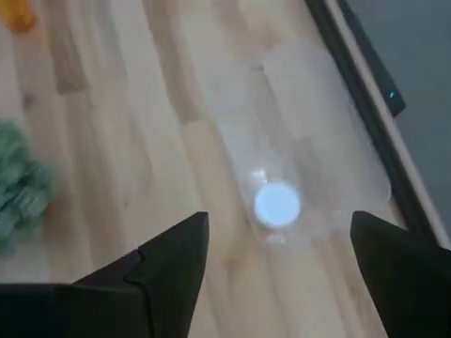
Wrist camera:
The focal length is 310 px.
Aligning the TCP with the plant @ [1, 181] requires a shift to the left.
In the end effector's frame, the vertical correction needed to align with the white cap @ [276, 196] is 3 inches down.
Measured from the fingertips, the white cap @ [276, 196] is 8 inches away.
